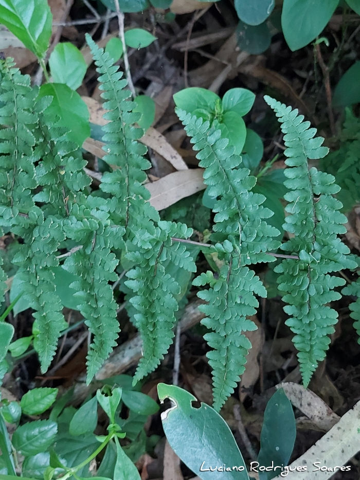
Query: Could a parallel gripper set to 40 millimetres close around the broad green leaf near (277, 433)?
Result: yes
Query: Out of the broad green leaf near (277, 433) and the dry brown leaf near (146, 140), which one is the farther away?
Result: the dry brown leaf
